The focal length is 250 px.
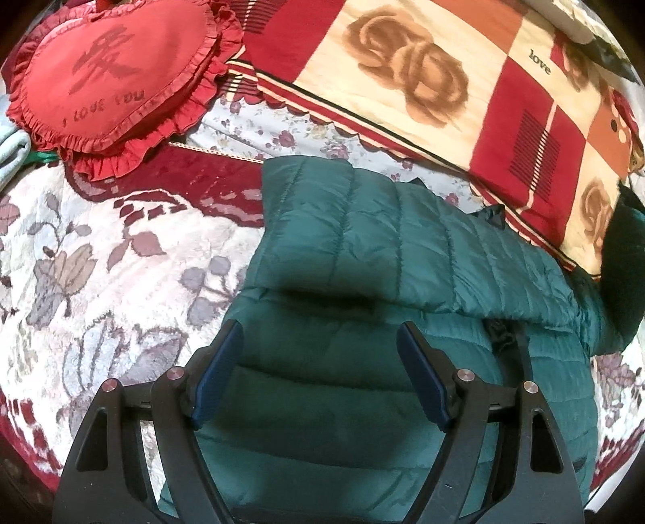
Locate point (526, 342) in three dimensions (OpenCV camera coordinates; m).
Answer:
(0.180, 0.068, 0.153)

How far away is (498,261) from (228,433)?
0.813ft

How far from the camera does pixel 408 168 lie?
0.997 feet

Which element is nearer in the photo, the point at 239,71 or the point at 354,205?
the point at 354,205

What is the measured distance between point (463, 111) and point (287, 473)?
423 millimetres

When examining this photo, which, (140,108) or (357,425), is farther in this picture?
(140,108)

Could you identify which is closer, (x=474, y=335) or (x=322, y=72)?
(x=474, y=335)

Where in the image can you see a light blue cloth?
(12, 149)

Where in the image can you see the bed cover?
(101, 250)

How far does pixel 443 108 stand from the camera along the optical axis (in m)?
0.263

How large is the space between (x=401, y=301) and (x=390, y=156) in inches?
8.87

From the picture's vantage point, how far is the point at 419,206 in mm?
210

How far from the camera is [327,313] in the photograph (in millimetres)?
151

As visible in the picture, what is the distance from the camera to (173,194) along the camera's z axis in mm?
260

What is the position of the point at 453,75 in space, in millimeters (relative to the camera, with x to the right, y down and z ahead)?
(191, -270, 240)

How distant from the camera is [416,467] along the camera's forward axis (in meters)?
0.094

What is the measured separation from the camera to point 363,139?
291 millimetres

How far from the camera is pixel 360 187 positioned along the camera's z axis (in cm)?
20.9

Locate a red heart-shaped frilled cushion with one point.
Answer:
(117, 77)

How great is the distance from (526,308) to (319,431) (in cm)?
19.9

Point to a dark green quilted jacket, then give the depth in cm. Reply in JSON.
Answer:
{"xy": [387, 242], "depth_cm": 17.5}
